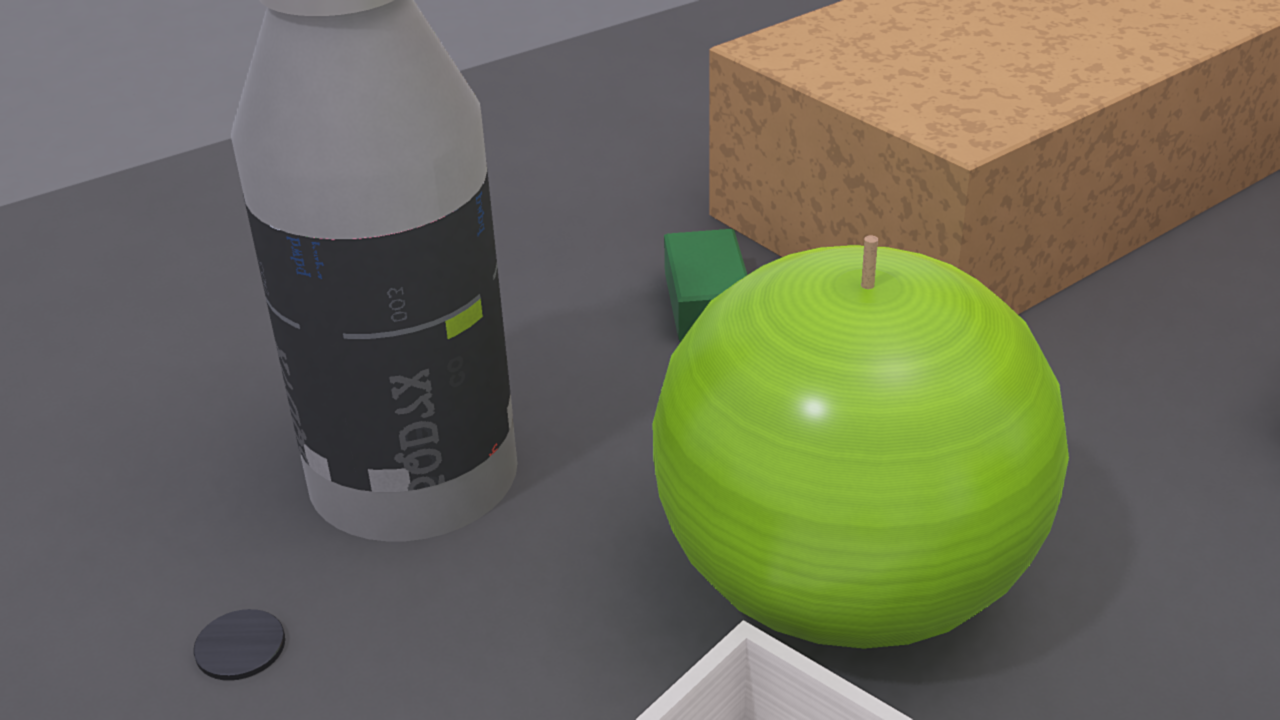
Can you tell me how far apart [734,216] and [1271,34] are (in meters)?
0.16

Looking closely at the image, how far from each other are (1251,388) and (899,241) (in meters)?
0.10

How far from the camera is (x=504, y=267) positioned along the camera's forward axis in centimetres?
42.2

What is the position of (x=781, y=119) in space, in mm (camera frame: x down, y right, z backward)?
(-67, 39, -397)

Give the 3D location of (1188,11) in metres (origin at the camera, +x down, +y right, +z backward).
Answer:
(-0.103, 0.162, -0.421)

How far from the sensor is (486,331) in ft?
1.02

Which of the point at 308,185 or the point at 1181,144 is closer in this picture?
the point at 308,185

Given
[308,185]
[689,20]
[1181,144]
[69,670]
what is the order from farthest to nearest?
[689,20], [1181,144], [69,670], [308,185]

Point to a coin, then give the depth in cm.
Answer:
(239, 644), 29.9 cm

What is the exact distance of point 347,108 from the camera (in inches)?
10.61

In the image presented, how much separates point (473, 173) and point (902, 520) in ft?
0.36

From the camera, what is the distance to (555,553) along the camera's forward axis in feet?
1.06

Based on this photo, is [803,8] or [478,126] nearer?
[478,126]

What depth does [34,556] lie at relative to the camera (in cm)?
32.6

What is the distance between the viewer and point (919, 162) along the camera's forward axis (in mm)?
360

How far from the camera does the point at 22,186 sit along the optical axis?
7.297ft

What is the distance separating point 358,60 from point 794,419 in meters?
0.11

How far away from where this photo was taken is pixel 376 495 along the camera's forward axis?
31.9 cm
